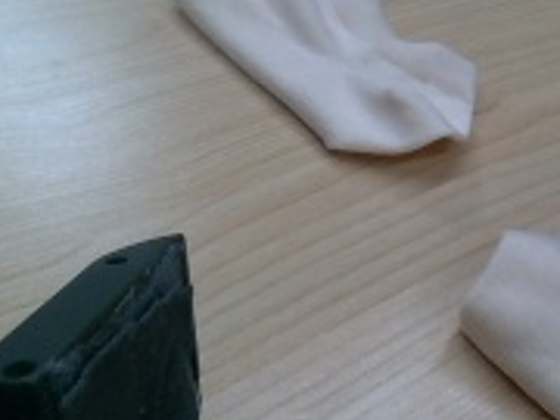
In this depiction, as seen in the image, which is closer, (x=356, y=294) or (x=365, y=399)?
(x=365, y=399)

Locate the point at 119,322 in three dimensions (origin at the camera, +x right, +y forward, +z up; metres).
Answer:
(-0.017, 0.078, -0.013)

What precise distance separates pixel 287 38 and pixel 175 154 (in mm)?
68

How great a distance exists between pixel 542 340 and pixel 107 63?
0.558ft

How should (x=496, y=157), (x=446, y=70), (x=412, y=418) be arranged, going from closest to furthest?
(x=412, y=418) < (x=496, y=157) < (x=446, y=70)

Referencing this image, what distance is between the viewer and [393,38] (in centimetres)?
26.4

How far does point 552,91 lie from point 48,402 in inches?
9.69

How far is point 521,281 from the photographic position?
6.50 inches

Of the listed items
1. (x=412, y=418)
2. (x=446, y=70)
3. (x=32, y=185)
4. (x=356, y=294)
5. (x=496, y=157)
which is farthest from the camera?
(x=446, y=70)

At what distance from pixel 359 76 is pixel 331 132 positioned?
0.096ft

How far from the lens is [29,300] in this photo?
17.0 cm

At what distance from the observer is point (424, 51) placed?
0.255 m

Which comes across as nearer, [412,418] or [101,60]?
[412,418]

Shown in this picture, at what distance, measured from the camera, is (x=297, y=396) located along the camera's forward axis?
154 millimetres

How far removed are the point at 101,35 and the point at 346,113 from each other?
0.313 feet

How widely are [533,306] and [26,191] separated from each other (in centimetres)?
13.8

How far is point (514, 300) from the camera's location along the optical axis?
163 mm

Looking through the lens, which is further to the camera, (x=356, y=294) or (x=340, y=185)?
(x=340, y=185)

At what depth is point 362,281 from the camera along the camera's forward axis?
181 millimetres

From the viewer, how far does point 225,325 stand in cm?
16.8

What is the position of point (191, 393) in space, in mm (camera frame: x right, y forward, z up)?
(-12, 95, -25)

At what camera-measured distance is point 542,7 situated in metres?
0.318

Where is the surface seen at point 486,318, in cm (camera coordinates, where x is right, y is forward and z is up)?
(5.2, 16.3, -2.7)
